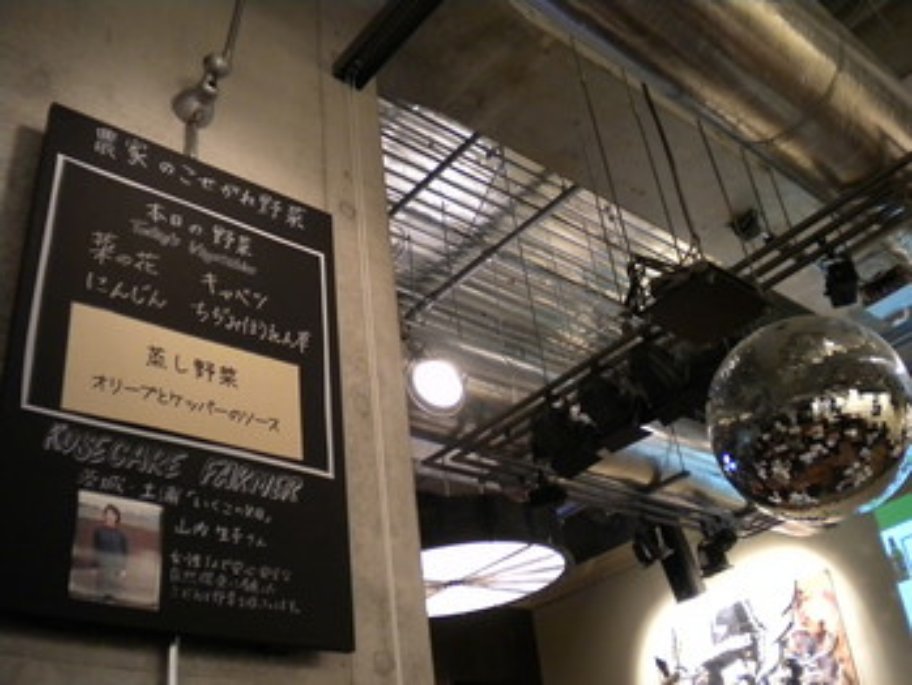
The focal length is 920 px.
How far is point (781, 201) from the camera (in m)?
3.678
